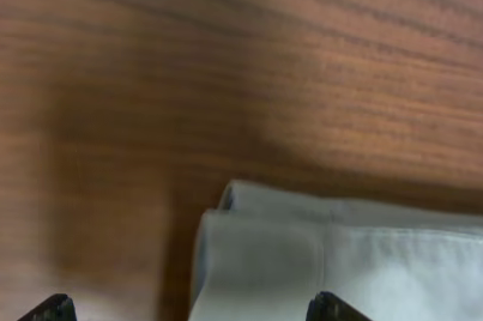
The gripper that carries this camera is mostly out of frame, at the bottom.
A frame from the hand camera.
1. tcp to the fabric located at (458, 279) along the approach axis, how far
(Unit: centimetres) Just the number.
4.4
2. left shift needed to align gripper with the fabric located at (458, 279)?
No.
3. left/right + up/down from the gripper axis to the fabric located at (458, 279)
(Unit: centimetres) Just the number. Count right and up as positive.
[10.2, -2.8]
